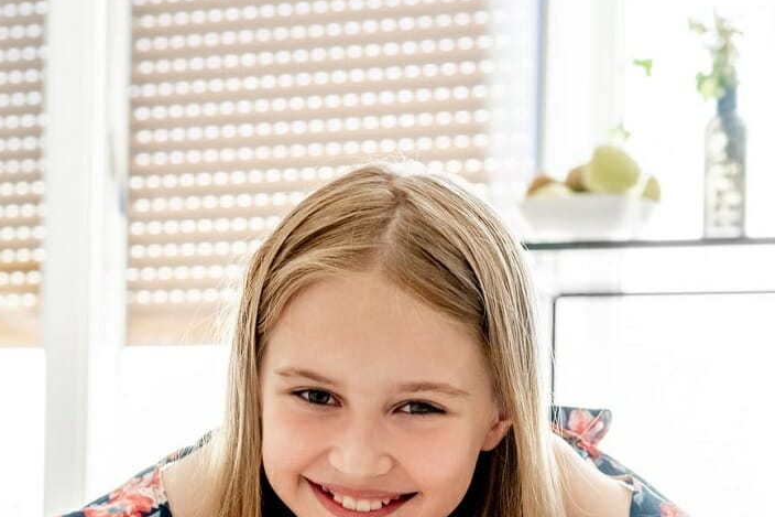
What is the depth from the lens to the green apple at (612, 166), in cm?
225.2
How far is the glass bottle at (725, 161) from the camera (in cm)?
233.6
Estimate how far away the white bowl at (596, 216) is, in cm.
224.4
